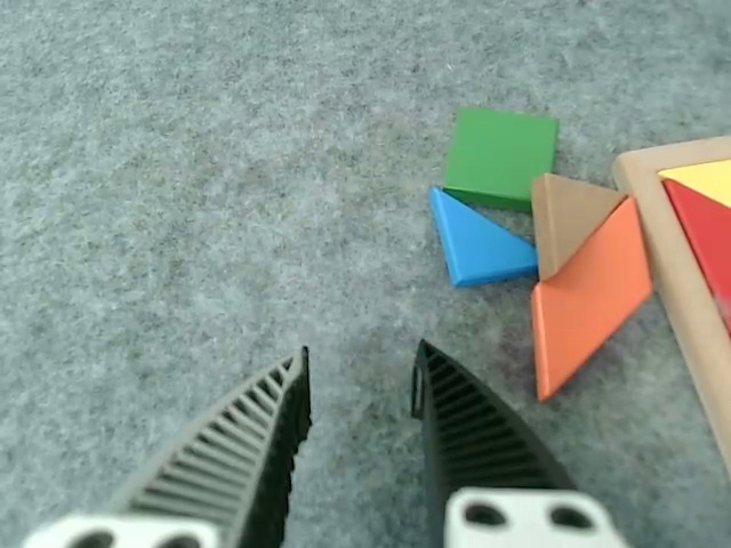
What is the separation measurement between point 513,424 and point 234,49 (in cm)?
16.6

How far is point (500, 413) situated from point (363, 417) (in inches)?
2.18

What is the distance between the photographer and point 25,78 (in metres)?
0.206

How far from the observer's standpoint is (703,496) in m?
0.134

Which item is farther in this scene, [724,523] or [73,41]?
[73,41]

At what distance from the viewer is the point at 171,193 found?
172 mm

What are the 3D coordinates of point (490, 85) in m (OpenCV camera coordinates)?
(0.050, -0.067, 0.190)

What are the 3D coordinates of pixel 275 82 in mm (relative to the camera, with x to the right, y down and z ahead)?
(-29, -68, 189)

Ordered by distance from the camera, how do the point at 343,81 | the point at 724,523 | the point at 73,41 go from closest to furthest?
the point at 724,523, the point at 343,81, the point at 73,41

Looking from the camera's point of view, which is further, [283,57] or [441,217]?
[283,57]

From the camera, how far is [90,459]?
0.486 feet

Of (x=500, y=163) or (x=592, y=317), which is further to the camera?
(x=500, y=163)

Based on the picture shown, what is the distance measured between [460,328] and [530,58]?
111mm

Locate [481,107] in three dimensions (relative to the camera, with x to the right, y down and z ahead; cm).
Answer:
(4.5, -5.7, 18.6)

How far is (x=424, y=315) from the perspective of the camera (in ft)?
0.510

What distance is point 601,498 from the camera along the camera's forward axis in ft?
0.441

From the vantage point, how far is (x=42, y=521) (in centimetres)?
14.3

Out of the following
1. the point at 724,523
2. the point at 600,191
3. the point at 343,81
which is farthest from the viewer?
the point at 343,81

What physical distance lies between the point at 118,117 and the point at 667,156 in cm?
19.0

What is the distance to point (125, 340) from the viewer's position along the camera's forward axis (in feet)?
0.518

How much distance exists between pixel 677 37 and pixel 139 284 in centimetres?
22.0

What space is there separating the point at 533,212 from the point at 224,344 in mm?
100

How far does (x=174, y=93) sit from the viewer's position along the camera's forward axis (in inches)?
7.49
